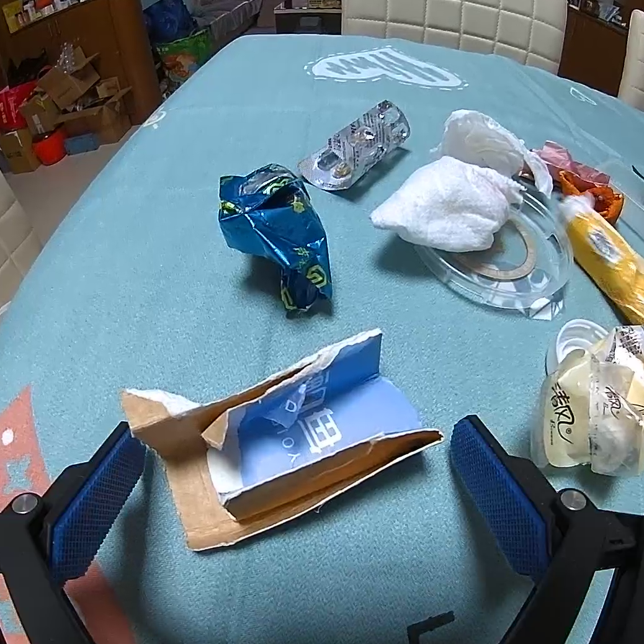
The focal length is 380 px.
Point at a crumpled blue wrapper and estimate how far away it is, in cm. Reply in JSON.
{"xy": [282, 231], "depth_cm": 13.4}
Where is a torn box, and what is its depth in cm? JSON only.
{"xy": [279, 451], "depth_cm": 10.3}
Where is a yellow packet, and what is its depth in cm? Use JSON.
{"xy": [614, 265], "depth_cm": 14.1}
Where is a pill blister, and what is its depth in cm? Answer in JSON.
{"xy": [357, 147], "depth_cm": 18.7}
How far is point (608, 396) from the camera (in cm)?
8.9
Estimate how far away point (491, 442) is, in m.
0.09
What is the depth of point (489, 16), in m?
0.43
